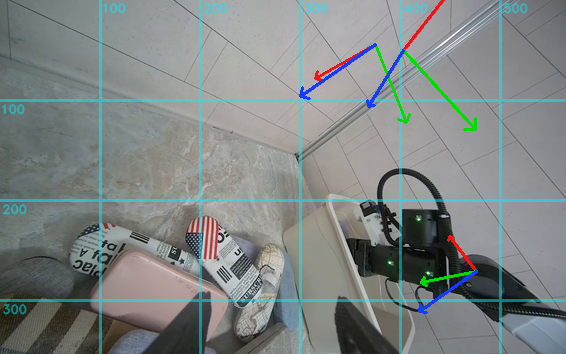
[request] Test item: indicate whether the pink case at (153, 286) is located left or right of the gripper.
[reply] left
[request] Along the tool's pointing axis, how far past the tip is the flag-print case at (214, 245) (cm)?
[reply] 18.6 cm
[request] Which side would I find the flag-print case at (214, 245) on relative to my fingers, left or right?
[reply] left
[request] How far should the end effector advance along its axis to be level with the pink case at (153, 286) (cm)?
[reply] 10.3 cm
